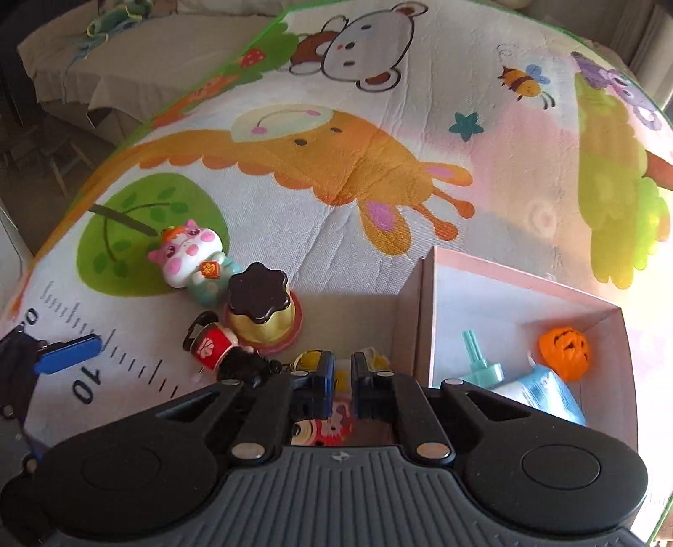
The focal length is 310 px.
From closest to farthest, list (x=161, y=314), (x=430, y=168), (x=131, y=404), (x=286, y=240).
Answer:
(x=131, y=404) < (x=161, y=314) < (x=286, y=240) < (x=430, y=168)

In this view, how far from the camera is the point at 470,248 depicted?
287mm

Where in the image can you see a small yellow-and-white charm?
(309,357)

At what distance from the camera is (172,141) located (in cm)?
30.9

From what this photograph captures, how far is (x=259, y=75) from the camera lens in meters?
0.495

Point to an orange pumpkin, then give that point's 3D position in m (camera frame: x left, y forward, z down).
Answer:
[565,353], at (-0.186, 0.207, 0.058)

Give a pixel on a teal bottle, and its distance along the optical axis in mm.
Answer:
(479,364), 199 mm

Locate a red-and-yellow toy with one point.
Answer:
(332, 425)

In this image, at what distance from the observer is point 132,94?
0.615 m

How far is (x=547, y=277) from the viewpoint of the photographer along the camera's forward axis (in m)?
0.283

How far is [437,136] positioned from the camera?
374mm

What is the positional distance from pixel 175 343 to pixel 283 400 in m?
0.163

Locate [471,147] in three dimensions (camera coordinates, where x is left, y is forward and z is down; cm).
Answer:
(-16.7, 35.2, -17.4)

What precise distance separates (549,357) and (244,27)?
117.1 cm

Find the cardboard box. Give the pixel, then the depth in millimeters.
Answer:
(425, 311), 152 millimeters

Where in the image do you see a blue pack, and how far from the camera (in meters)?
(542, 391), 0.176 meters

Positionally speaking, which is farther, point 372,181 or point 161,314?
point 372,181

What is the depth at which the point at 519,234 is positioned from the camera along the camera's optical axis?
309mm

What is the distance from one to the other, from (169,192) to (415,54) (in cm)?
40.5

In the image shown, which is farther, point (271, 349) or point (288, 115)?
point (288, 115)

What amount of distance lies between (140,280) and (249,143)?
0.190 metres

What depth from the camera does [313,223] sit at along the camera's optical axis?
0.269 metres

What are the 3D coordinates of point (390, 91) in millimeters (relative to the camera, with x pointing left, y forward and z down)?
(-75, 409, -292)
